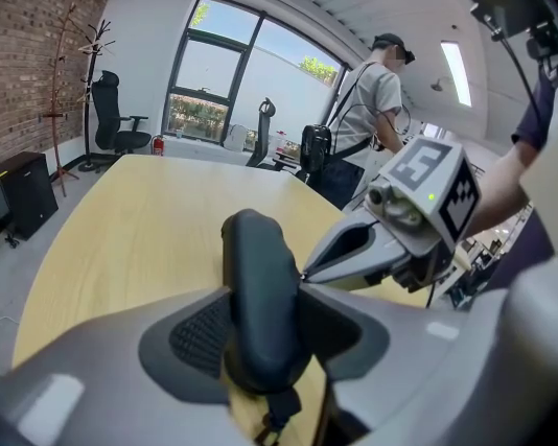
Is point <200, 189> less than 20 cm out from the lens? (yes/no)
No.
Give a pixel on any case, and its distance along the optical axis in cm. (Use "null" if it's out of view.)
<256, 286>, 9.8 cm
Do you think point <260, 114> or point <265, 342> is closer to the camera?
The nearer one is point <265, 342>.
